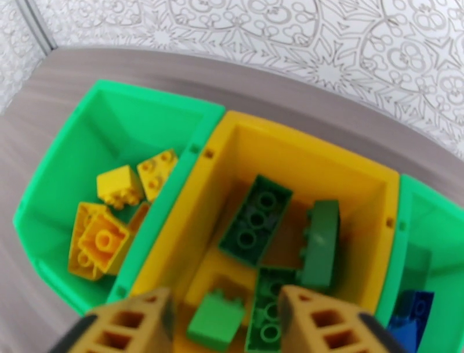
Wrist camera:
<question>If this photo were mirrored left-to-right, would the yellow lego at (119, 189) appear on the left or right of the small green brick at (214, 324)?</question>
<answer>right</answer>
<question>If this photo were printed on clear film and viewed from the back, would the small green brick at (214, 324) be on the left or right of the yellow lego at (119, 189)?</question>
<answer>left</answer>
